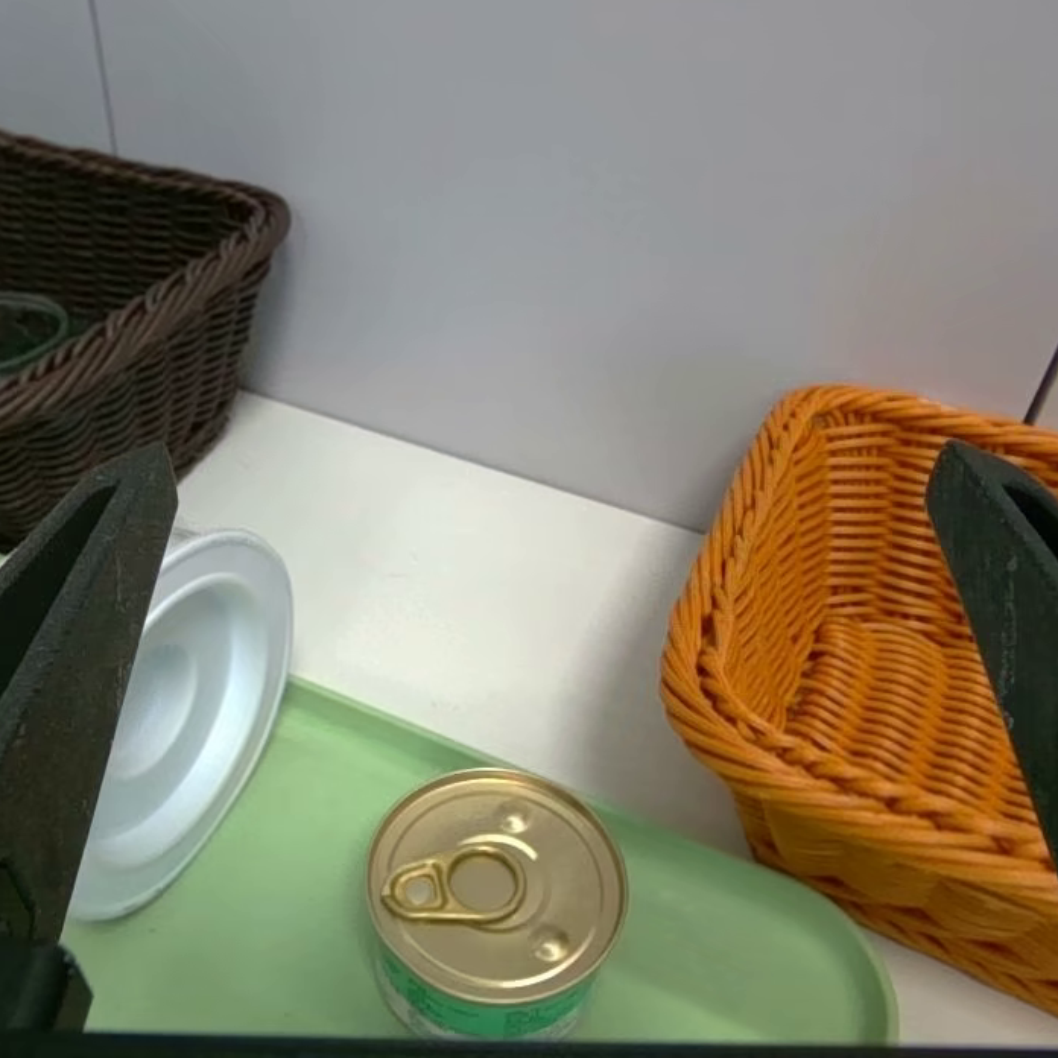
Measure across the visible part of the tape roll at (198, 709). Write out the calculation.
True span: about 10.9 cm
Edge pixels: (151, 902), (247, 534)
Span in the image = sqrt((247 - 151)^2 + (902 - 534)^2) = 380 px
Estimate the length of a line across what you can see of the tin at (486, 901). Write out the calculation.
True span: about 6.4 cm
Edge pixels: (366, 893), (625, 912)
Span in the image = sqrt((625 - 366)^2 + (912 - 893)^2) = 260 px
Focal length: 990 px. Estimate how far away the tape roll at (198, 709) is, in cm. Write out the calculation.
Distance = focal length * true span / span in the image = 990 * 10.9 / 380 = 28.4 cm
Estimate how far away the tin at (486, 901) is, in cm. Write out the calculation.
Distance = focal length * true span / span in the image = 990 * 6.4 / 260 = 24.4 cm
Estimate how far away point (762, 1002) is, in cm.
27.4
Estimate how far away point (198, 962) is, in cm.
27.3
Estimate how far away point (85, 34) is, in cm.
43.5
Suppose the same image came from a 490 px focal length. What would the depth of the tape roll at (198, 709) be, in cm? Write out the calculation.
Distance = focal length * true span / span in the image = 490 * 10.9 / 380 = 14.1 cm
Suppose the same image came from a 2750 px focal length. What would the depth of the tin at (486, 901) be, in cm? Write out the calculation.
Distance = focal length * true span / span in the image = 2750 * 6.4 / 260 = 67.7 cm
